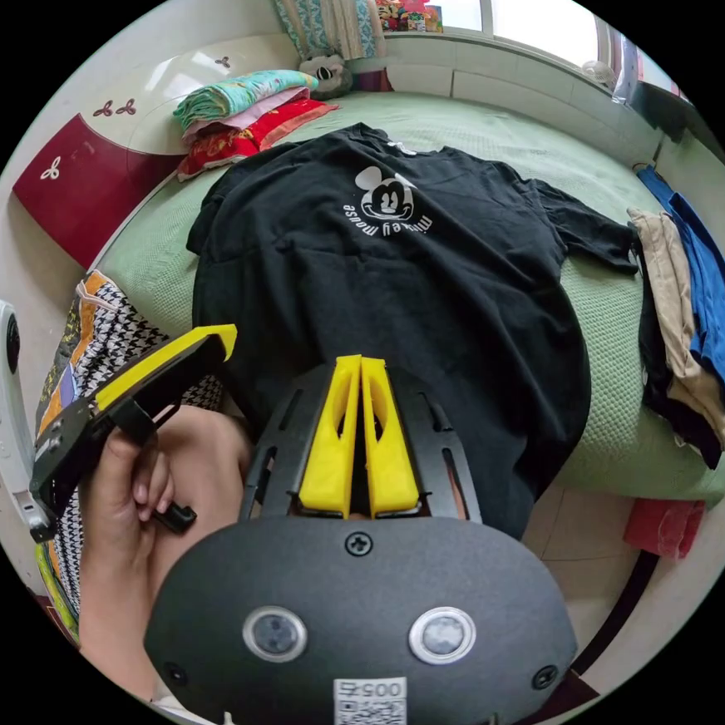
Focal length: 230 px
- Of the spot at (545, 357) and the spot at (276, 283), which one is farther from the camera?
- Depth comparison of the spot at (276, 283) and the spot at (545, 357): the farther is the spot at (276, 283).
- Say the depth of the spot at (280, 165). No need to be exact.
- The camera sees the spot at (280, 165) at a depth of 0.34 metres.
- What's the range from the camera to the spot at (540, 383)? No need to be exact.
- The image puts the spot at (540, 383) at a depth of 0.21 metres.
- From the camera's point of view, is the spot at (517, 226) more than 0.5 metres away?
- Nope
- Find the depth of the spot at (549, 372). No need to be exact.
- The distance between the lens and the spot at (549, 372) is 0.21 metres.
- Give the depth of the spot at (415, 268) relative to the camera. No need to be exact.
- In camera coordinates, the spot at (415, 268) has a depth of 0.26 metres.
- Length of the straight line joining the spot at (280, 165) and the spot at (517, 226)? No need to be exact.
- The segment joining the spot at (280, 165) and the spot at (517, 226) has a length of 0.44 metres.
